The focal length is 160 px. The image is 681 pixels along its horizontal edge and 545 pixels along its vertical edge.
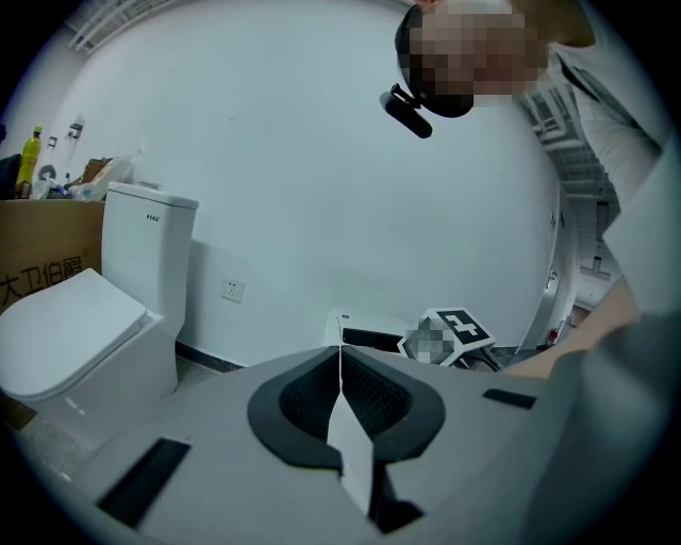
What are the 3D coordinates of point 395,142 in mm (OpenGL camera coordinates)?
(209, 494, -503)

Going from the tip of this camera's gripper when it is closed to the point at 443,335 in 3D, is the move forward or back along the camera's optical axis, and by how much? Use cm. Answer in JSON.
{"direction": "forward", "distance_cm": 3.3}

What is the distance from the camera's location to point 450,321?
0.152 meters

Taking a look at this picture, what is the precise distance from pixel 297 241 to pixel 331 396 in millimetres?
494

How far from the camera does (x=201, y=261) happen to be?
1.569ft

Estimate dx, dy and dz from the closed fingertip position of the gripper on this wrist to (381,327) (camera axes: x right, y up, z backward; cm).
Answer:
(11.5, -11.8, -35.2)

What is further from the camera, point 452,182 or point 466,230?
point 466,230

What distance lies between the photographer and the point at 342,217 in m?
0.537

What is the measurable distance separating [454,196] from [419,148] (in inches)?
10.21

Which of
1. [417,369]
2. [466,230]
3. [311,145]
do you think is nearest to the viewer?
[417,369]

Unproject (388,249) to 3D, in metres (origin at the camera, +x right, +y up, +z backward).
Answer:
(0.182, 0.080, -0.590)

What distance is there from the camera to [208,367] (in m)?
0.564

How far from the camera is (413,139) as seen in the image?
0.510 metres

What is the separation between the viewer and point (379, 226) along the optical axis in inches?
22.22

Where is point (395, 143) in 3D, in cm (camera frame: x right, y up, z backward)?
(20.9, 48.9, -50.4)

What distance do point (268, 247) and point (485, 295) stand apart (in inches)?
45.39

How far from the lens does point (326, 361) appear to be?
0.090 metres

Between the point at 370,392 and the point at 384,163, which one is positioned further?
the point at 384,163

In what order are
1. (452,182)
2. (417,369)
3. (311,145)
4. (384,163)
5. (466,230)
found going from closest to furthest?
(417,369)
(311,145)
(384,163)
(452,182)
(466,230)

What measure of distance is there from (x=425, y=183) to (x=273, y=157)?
573 millimetres

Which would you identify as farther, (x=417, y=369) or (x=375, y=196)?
(x=375, y=196)

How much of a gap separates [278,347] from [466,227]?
0.999 metres

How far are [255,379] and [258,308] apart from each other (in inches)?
22.27

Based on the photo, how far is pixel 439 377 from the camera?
2.45 inches

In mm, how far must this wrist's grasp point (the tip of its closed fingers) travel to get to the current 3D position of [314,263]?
463

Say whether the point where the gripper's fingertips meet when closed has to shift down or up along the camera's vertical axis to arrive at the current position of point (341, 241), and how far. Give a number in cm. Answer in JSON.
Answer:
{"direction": "up", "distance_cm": 15.7}

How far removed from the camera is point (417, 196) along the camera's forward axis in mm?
564
